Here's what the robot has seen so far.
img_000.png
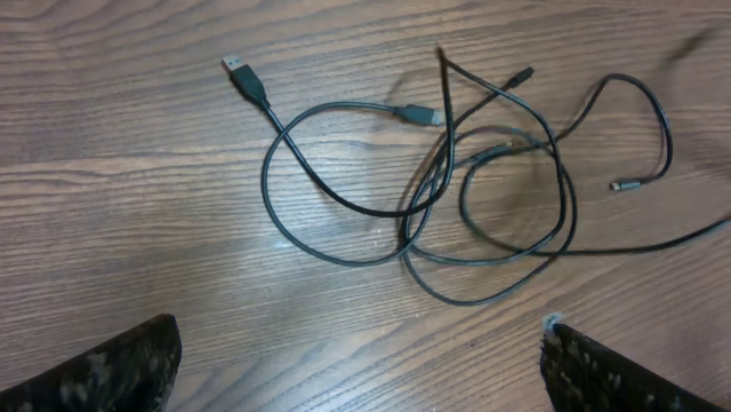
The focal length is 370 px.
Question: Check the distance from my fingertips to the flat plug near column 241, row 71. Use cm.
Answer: The gap between the jaw tips and the flat plug near column 241, row 71 is about 24.7 centimeters.

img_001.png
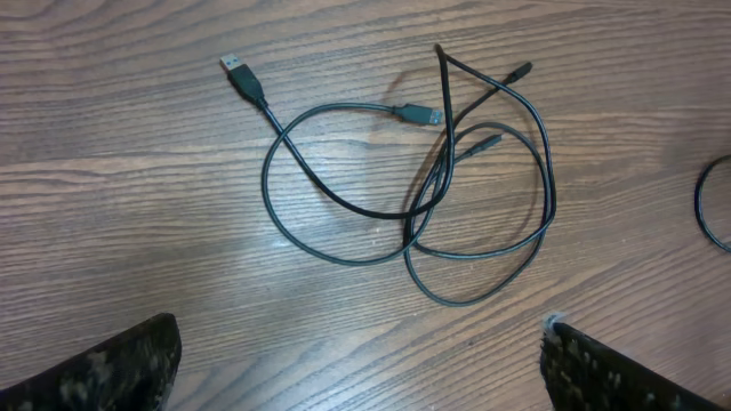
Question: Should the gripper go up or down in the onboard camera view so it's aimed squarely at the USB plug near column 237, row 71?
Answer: In my own camera frame, to point at the USB plug near column 237, row 71 I have to go up.

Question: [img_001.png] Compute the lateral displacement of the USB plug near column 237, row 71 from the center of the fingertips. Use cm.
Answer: Taken left-right from the claw, the USB plug near column 237, row 71 is located 9.7 centimeters left.

